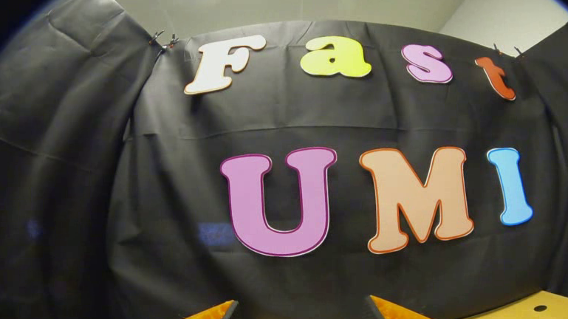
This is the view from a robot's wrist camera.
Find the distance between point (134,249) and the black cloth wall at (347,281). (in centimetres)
Looks like 63.5 cm.
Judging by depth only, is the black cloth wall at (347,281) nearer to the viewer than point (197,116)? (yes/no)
Yes
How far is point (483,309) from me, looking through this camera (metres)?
It's roughly 0.362 m from the lens.
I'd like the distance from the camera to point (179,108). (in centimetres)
76.6 cm from the camera.
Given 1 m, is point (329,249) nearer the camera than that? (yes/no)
Yes
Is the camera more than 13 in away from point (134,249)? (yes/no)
Yes
